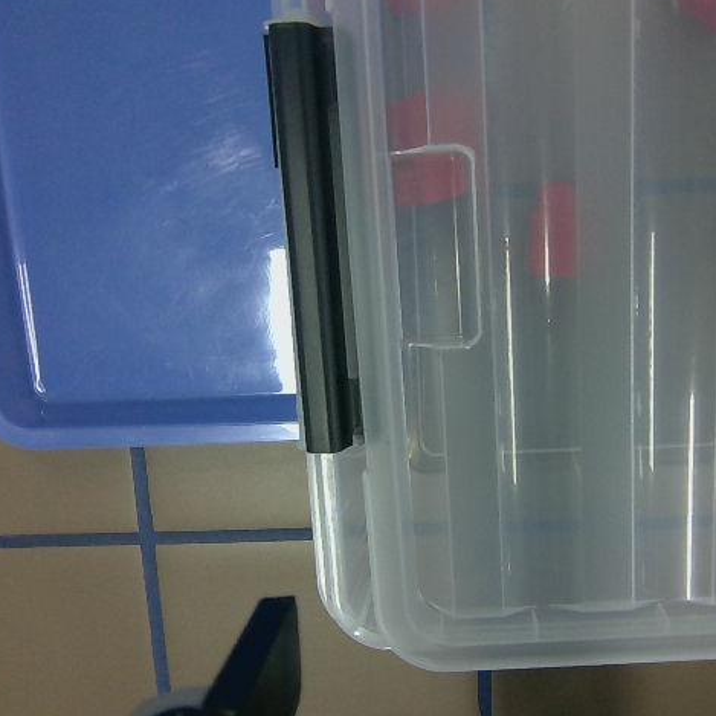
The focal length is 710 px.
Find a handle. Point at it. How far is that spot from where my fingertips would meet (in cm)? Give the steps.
Where the fingertips would meet: at (509, 609), depth ≈ 16.0 cm
Handle: at (312, 231), depth ≈ 29.0 cm
Ahead = object depth - fingertip depth = 29.0 - 16.0 = 13.0 cm
Right of the fingertips ≈ -7.1 cm
Down from the fingertips ≈ -10.8 cm
Distance = √(ahead² + right² + down²) = √(13.0² + (-7.1)² + (-10.8)²) = 18.3 cm
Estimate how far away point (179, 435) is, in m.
0.46
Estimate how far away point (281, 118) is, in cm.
28.1
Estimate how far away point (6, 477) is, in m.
0.49
